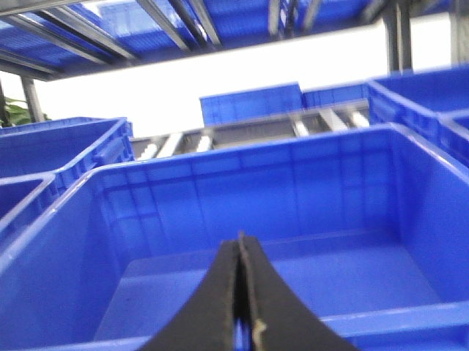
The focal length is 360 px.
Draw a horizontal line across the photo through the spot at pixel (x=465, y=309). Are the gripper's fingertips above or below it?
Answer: Above
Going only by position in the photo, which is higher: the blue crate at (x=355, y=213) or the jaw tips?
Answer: The blue crate at (x=355, y=213)
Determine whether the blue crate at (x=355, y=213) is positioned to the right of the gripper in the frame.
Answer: Yes
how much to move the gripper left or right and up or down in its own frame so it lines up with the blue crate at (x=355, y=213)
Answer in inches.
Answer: Right: 6.8 inches; down: 6.9 inches
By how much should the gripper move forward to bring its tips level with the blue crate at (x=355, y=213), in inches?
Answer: 14.6 inches
